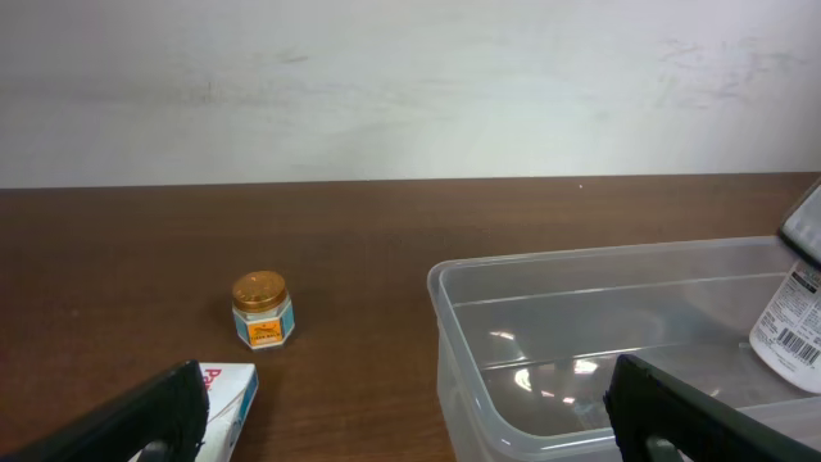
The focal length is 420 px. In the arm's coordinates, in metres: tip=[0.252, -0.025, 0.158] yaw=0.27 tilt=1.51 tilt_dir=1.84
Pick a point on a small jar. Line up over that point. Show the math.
Small jar: at (263, 309)
Spot straight below the gripper: below the image
Gap right in the image ≈ -0.103 m
Gap up in the image ≈ 0.170 m
Image right, in the arm's axes = (cos(yaw), sin(yaw)) = (cos(0.27), sin(0.27)) = (0.964, 0.267)
Image up, in the arm's axes = (-sin(yaw), cos(yaw)) = (-0.267, 0.964)
Move = gap right · image right + gap up · image up = -0.103 · (0.964, 0.267) + 0.170 · (-0.267, 0.964) = (-0.145, 0.136) m
Target = tip + move = (0.252, -0.025) + (-0.145, 0.136) = (0.107, 0.111) m
Distance to move = √((-0.145)² + 0.136²) = 0.199 m
Lined up to begin with (within 0.02 m)? 0.199 ≥ 0.02, so no
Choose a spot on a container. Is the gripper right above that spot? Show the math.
Container: at (543, 313)
Spot straight below the gripper: below the image
Gap right in the image ≈ 0.098 m
Gap up in the image ≈ 0.163 m
Image right, in the arm's axes = (cos(yaw), sin(yaw)) = (cos(0.27), sin(0.27)) = (0.964, 0.267)
Image up, in the arm's axes = (-sin(yaw), cos(yaw)) = (-0.267, 0.964)
Move = gap right · image right + gap up · image up = 0.098 · (0.964, 0.267) + 0.163 · (-0.267, 0.964) = (0.051, 0.183) m
Target = tip + move = (0.252, -0.025) + (0.051, 0.183) = (0.303, 0.158) m
Distance to move = √(0.051² + 0.183²) = 0.190 m
Lined up (within 0.02 m)? 0.190 ≥ 0.02, so no
